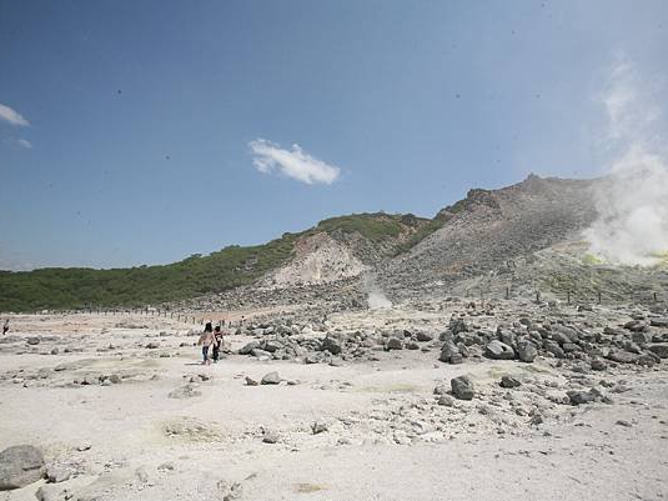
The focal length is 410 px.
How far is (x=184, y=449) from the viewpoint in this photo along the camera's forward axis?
24.8 ft

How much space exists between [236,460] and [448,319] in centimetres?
1861

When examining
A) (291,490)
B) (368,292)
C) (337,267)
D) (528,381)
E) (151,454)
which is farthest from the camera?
(337,267)

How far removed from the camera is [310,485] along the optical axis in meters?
5.93

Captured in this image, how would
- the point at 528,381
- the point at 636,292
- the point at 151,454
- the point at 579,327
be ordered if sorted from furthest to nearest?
the point at 636,292 → the point at 579,327 → the point at 528,381 → the point at 151,454

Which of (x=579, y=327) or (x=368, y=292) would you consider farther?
(x=368, y=292)

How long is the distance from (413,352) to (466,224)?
52.6 m

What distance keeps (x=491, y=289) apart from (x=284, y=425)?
26512mm

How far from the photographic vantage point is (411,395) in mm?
10595

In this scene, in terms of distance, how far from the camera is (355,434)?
8.25m

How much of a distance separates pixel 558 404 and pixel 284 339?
11.3m

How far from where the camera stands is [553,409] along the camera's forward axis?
973 centimetres

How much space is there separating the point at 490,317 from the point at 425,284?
687 inches

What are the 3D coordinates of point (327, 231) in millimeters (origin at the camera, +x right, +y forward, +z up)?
(-1082, 75952, 3400)

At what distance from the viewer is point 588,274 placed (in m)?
30.1

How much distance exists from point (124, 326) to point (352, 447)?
29.9 meters

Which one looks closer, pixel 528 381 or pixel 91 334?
pixel 528 381

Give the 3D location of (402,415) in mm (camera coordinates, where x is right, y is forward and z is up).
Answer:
(1532, 9149, -3665)

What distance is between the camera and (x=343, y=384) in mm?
11706

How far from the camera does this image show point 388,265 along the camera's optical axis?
189ft

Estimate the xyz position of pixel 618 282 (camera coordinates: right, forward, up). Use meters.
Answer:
(20.23, 28.75, -2.32)

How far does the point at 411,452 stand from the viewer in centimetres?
712
